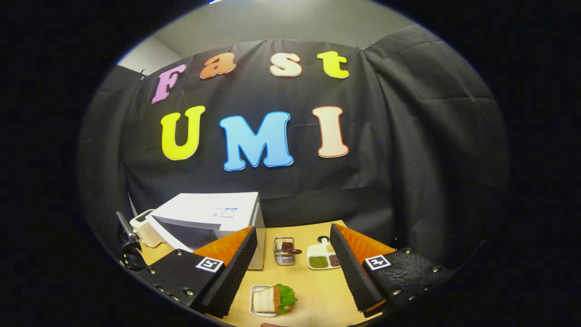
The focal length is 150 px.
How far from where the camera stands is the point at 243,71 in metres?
0.602

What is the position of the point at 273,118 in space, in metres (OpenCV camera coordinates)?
(-0.091, -0.265, 0.674)

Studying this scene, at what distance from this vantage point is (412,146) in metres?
0.542

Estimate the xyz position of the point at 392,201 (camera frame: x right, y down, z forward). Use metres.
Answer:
(0.587, 0.231, 0.674)

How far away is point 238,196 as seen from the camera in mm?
566

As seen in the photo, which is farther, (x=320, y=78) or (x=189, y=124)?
(x=320, y=78)

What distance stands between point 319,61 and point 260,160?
0.767 m

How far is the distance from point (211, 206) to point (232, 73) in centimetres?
75.8

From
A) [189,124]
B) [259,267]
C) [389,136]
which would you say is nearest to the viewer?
[259,267]

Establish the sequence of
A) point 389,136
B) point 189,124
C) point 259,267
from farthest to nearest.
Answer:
point 389,136
point 189,124
point 259,267

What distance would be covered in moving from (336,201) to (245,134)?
608 mm

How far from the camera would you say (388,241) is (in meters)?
0.628

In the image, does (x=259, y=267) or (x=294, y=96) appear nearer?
(x=259, y=267)

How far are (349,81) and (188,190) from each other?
1.158 metres

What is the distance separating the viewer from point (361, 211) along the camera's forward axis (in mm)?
726

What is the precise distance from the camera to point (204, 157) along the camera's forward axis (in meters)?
0.638

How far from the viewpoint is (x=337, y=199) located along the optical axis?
727mm

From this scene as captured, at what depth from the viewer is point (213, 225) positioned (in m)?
0.332

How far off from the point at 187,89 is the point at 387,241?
156.8cm

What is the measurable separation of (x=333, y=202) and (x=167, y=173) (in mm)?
953

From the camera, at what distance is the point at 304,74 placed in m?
0.658

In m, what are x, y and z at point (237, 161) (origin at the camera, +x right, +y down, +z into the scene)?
(-0.267, -0.028, 0.677)
